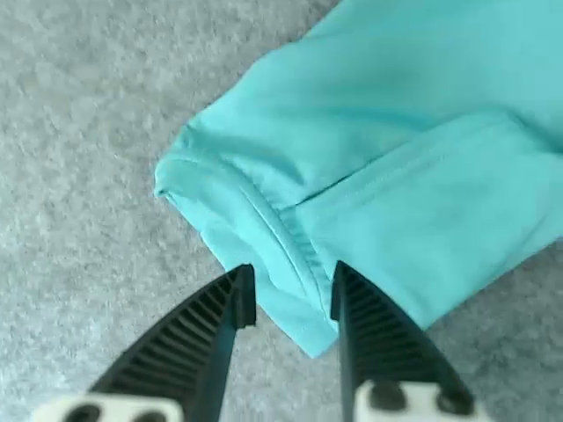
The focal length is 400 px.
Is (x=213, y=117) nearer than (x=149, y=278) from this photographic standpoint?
Yes

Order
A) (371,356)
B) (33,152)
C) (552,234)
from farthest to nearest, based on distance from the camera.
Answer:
(33,152) → (552,234) → (371,356)

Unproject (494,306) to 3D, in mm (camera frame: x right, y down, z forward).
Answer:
(116, 51, 216)

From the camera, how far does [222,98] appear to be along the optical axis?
213 mm

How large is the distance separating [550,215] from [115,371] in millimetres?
179

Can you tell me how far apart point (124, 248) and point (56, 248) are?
47mm

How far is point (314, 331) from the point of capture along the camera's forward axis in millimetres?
214

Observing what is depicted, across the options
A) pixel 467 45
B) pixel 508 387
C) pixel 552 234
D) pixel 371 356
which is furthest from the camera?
pixel 508 387

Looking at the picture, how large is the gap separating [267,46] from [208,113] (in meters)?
0.052

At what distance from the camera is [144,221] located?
9.63 inches

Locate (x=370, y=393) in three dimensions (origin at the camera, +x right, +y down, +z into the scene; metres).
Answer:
(0.017, 0.034, 0.074)

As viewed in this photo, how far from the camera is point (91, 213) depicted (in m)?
0.250

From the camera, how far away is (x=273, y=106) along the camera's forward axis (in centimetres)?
21.0

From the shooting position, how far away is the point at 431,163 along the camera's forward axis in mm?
186

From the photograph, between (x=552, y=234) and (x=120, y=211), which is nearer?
(x=552, y=234)

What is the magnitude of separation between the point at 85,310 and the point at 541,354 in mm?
271

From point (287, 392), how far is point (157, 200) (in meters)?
0.140

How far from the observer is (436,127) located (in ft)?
0.618

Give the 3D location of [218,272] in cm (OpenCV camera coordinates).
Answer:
(-3.7, 3.7, 24.0)

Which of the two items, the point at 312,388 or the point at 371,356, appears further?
the point at 312,388

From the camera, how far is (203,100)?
0.760 ft

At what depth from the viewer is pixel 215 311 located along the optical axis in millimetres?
108

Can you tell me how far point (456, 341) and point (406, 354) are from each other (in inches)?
6.10
